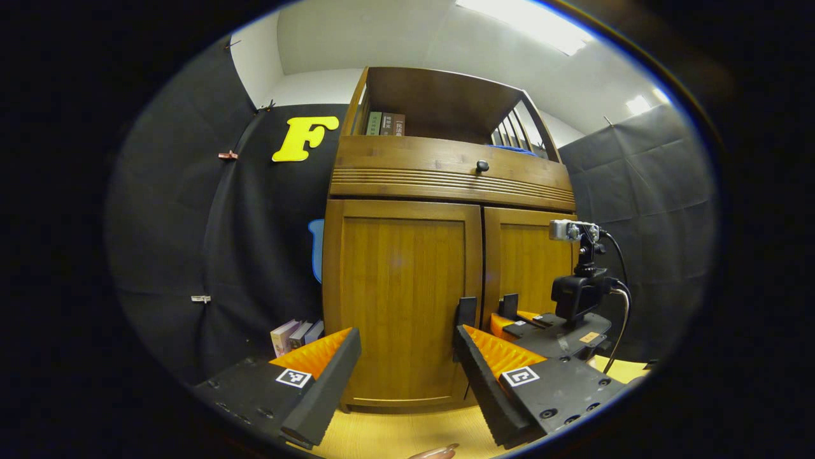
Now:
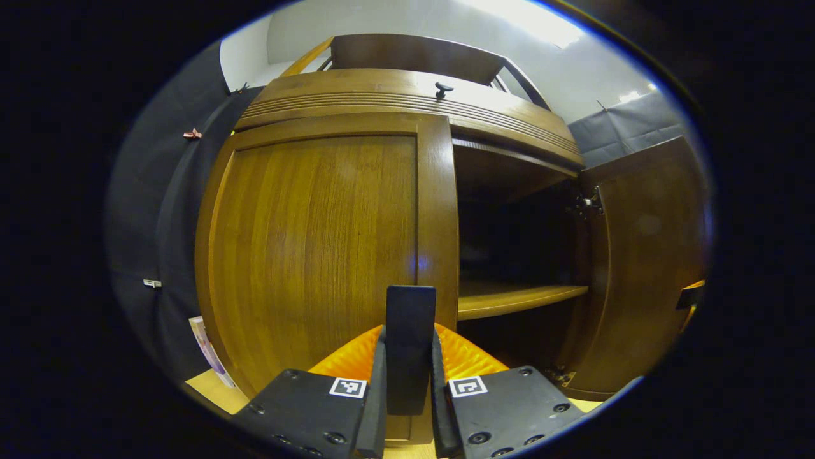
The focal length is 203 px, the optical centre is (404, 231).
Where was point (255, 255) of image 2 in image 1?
[379, 285]
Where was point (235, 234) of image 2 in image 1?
[360, 273]
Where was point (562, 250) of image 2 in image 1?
hidden
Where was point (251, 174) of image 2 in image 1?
[364, 235]
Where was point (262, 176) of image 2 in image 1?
[375, 238]
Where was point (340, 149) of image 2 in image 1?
[426, 224]
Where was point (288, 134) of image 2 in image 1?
[388, 209]
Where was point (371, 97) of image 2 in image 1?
[435, 176]
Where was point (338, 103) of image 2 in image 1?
[414, 182]
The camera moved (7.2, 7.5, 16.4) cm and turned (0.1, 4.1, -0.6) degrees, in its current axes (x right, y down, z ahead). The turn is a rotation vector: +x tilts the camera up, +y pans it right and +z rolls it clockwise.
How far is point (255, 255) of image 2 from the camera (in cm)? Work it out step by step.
Same point in image 1: (379, 285)
Lens distortion: too large to triangulate
Depth by eye ≈ 15.1 cm
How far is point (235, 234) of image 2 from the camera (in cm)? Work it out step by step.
Same point in image 1: (360, 273)
Lens distortion: too large to triangulate
Depth by eye ≈ 15.2 cm
